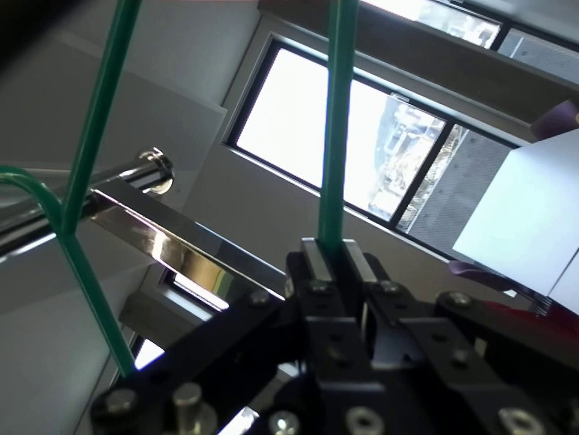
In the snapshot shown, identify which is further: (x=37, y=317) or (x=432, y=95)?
(x=432, y=95)

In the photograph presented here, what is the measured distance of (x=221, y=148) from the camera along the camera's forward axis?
3.633 m

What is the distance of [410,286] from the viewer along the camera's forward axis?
134.07 inches

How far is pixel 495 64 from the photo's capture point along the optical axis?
305.2cm

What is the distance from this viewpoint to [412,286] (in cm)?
340.1

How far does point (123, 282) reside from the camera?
348.8 centimetres

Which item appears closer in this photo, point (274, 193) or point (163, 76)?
point (163, 76)

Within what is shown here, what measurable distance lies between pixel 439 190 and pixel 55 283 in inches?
116.16

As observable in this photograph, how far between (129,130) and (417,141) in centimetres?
257.1

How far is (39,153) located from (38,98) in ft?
0.636

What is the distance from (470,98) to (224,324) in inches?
132.89

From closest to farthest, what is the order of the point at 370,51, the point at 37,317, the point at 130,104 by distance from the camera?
the point at 130,104
the point at 37,317
the point at 370,51

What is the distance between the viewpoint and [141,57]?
7.321ft

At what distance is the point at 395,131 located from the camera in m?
3.584

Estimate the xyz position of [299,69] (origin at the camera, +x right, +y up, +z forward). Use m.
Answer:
(0.081, 1.307, 3.667)

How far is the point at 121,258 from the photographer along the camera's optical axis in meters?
2.257

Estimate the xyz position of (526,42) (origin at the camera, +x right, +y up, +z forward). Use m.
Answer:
(1.838, 1.368, 3.436)

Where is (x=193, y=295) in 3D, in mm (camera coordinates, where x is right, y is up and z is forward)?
(-932, -761, 3941)

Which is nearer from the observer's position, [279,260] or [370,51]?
[370,51]

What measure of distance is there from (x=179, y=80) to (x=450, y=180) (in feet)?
7.554

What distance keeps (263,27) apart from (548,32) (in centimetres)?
220.4

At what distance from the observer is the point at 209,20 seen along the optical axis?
107.10 inches

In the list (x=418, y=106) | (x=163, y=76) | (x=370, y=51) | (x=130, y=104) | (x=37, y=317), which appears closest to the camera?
(x=130, y=104)
